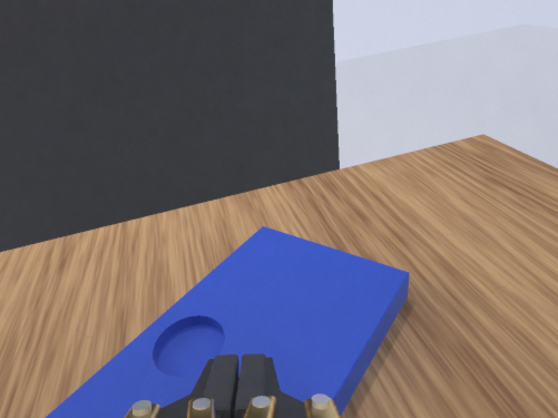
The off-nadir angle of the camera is 58 degrees.
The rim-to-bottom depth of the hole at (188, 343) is 0.6 cm.
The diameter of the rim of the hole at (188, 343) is 3.0 cm.
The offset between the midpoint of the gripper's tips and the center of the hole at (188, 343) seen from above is 3.6 cm.
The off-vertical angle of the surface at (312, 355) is 90 degrees.
